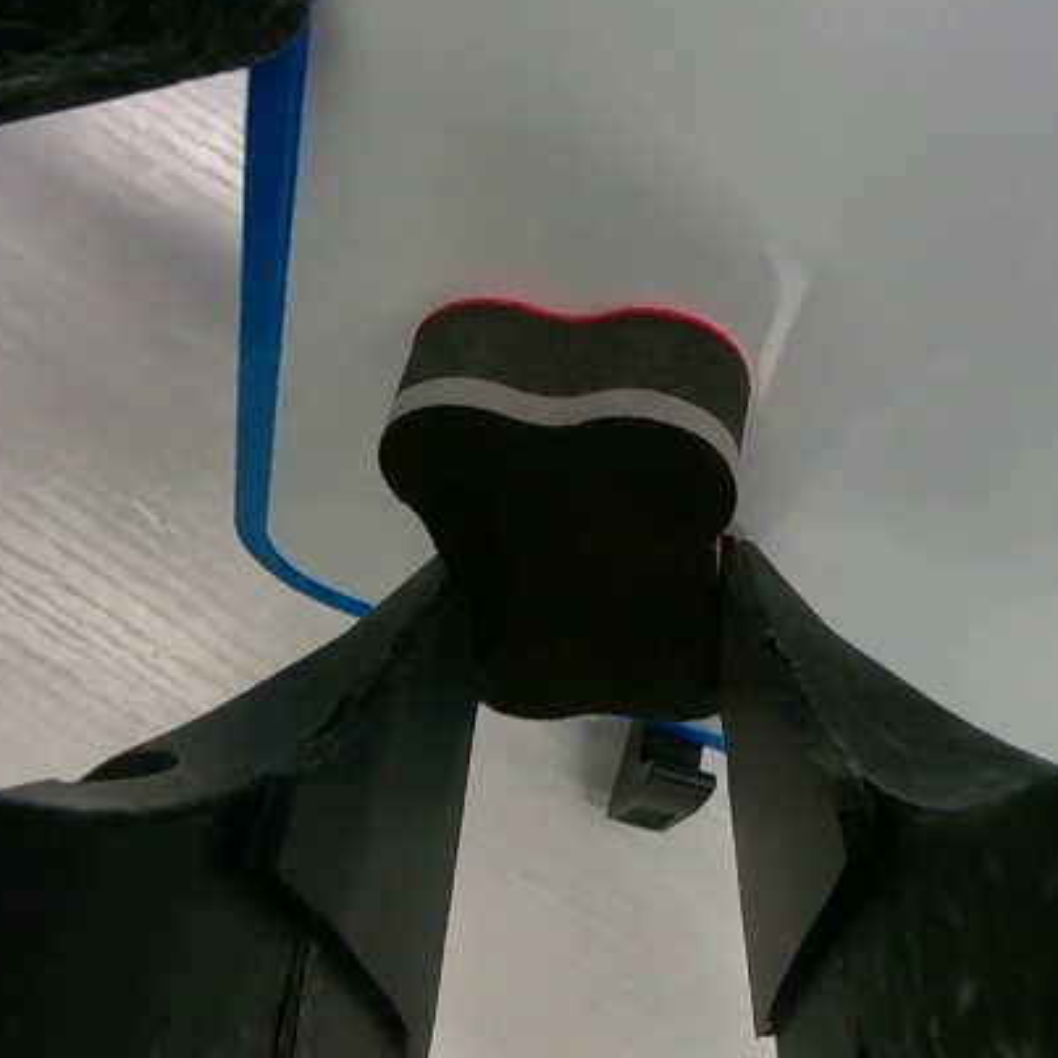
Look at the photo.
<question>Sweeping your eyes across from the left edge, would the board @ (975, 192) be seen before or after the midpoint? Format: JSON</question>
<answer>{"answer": "after"}</answer>
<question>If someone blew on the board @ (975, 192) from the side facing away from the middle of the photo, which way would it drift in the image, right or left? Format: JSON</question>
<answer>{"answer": "left"}</answer>
